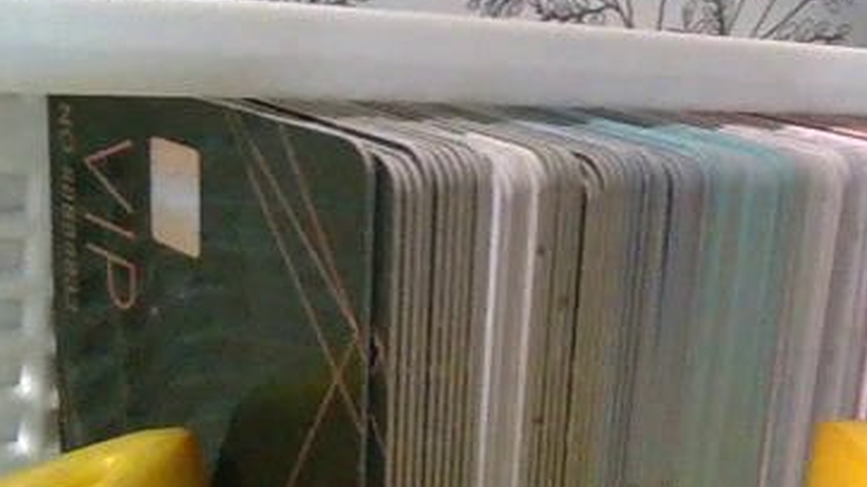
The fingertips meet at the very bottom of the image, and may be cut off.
Pointing the TCP at the dark green-black plastic card at pixel (240, 356) means moving it in the image up.
